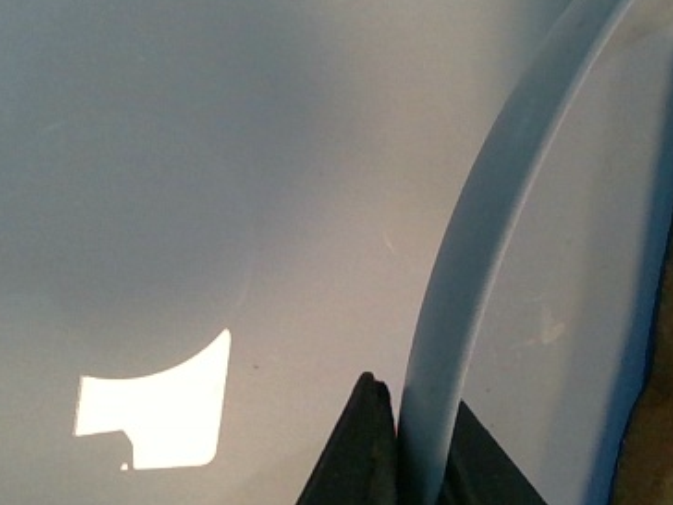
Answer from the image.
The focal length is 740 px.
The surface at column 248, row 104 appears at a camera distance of 12.0 inches.
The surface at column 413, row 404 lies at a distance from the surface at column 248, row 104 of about 9.3 inches.
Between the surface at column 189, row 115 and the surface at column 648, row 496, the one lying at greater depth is the surface at column 189, row 115.
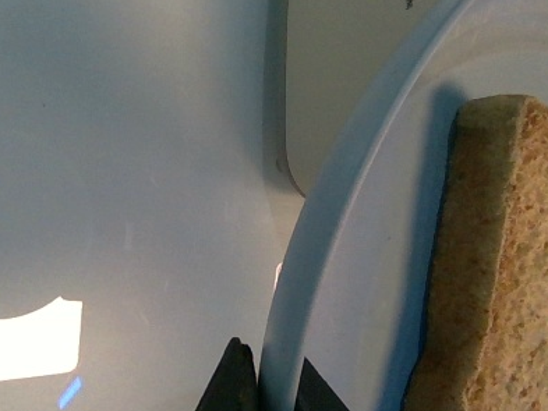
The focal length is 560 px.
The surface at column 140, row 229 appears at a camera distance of 13.4 inches.
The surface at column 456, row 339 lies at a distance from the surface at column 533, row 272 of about 1.0 inches.
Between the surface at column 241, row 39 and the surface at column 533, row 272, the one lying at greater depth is the surface at column 241, row 39.
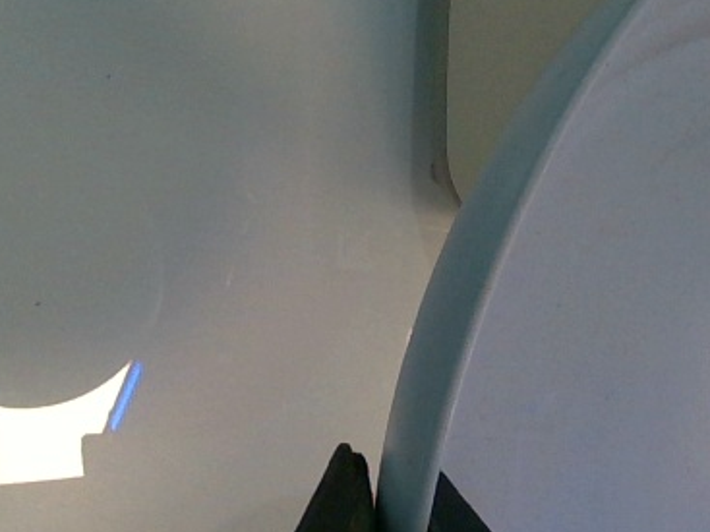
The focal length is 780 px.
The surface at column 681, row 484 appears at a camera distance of 6.0 inches.
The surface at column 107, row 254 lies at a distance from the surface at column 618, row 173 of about 8.8 inches.
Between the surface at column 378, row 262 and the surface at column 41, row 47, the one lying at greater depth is the surface at column 378, row 262.
